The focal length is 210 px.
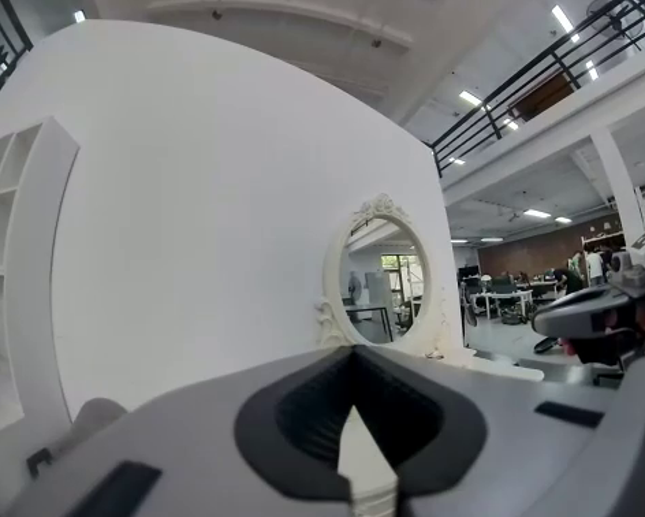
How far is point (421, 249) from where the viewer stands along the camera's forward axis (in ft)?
3.00

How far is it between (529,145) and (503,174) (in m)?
0.55

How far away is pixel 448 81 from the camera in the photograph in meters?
3.34

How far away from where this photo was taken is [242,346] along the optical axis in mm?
707

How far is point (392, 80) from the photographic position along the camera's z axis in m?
3.66

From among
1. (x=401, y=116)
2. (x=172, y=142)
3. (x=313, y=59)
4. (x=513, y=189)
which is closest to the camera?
(x=172, y=142)

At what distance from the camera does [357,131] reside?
96.7 centimetres

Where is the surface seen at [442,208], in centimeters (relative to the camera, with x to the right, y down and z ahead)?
(68.3, -28.6, 104.5)

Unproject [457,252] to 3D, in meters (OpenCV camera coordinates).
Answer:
(3.985, -0.152, 5.374)

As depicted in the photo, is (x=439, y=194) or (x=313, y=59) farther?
(x=313, y=59)

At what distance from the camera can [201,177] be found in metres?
0.75

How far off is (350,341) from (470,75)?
236.71 inches

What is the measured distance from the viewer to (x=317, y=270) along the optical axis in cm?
80.6

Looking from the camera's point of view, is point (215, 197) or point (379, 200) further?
point (379, 200)

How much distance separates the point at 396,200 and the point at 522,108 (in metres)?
3.21

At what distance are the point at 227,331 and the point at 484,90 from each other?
263.08 inches

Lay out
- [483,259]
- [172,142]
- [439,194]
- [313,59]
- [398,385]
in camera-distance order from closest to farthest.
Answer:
[398,385] → [172,142] → [439,194] → [313,59] → [483,259]

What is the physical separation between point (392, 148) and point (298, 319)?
3.277 feet

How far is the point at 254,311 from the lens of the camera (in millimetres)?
734

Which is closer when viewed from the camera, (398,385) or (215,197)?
(398,385)

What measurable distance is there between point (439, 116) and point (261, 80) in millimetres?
5708

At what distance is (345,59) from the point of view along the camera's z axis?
3258mm

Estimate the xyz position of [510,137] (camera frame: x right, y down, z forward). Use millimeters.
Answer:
(2402, -1573, 1780)
